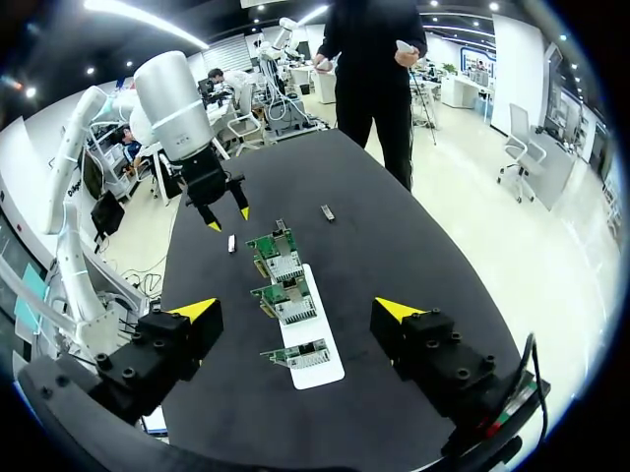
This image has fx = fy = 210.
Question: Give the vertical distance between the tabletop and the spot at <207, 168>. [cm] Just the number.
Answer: 20.4

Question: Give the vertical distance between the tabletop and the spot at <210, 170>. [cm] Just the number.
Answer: 19.8

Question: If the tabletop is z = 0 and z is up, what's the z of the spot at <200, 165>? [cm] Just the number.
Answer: 21.5

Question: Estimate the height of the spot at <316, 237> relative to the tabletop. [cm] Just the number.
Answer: 0.0

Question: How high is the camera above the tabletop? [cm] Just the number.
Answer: 34.8

